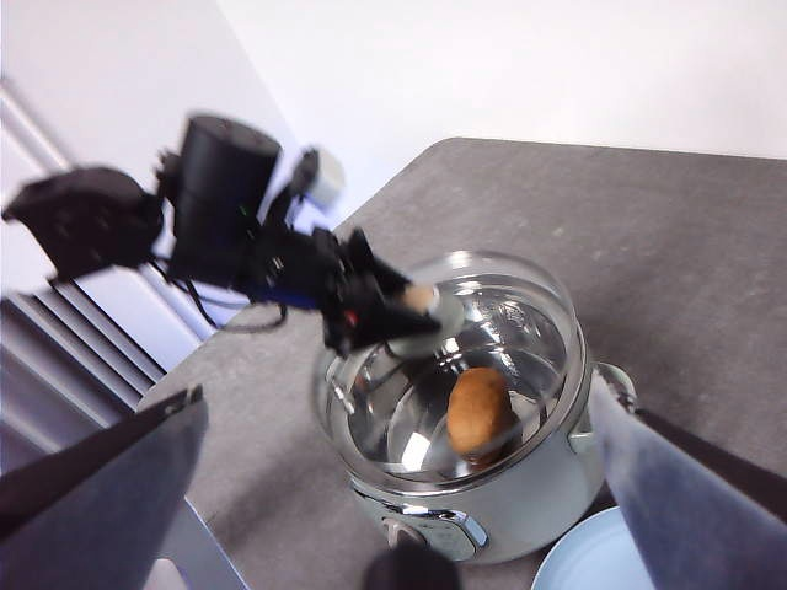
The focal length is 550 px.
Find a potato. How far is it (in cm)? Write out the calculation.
Position in the image: (480, 412)
Endpoints: (463, 371), (492, 455)
Size in the image = √((492 - 463)² + (455 - 371)²) = 89 px
Real size ≈ 8.1 cm
Distance = focal length · real size / size in the image = 550 · 8.1 / 89 = 50.1 cm
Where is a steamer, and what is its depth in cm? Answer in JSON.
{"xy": [493, 493], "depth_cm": 40.3}
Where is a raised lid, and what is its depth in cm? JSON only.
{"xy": [493, 320], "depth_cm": 55.4}
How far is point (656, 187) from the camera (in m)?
0.75
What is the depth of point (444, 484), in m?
0.41
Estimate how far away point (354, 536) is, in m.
0.56
